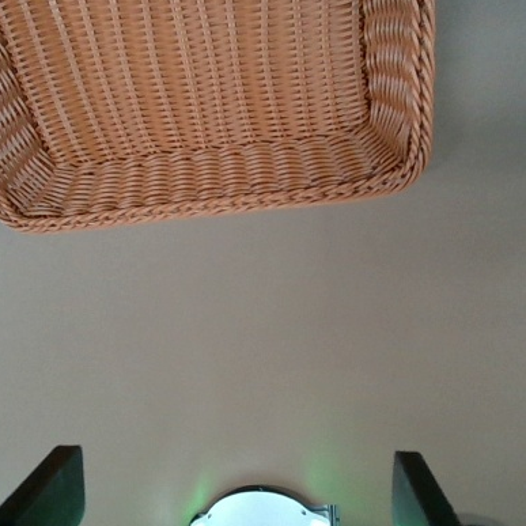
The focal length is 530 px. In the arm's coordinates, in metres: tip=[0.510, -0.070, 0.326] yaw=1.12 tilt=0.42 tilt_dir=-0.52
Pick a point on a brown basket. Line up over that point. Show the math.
Brown basket: at (201, 180)
Going straight down, the gripper lands at: (267, 183)
Offset right in the picture: about -0.053 m
Offset up in the picture: about -0.001 m
Picture right, in the arm's axes = (cos(yaw), sin(yaw)) = (cos(1.12), sin(1.12)) = (0.436, 0.900)
Picture up, in the arm's axes = (-sin(yaw), cos(yaw)) = (-0.900, 0.436)
Move = offset right * picture right + offset up * picture up = -0.053 * (0.436, 0.900) + (-0.001) * (-0.900, 0.436) = (-0.022, -0.048) m
New position = tip + move = (0.510, -0.070) + (-0.022, -0.048) = (0.488, -0.118) m
Length of the move = sqrt((-0.022)^2 + (-0.048)^2) = 0.053 m
Lined up to begin with (within 0.02 m)? 0.053 >= 0.02, so no
